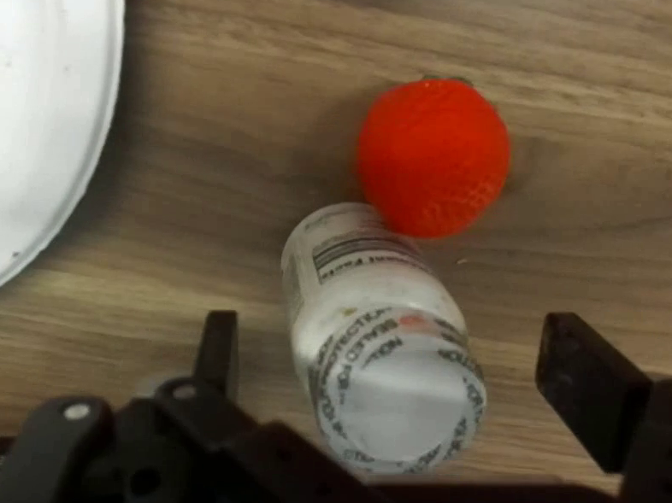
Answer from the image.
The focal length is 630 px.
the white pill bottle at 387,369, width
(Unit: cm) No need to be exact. The white pill bottle at 387,369: about 4 cm.
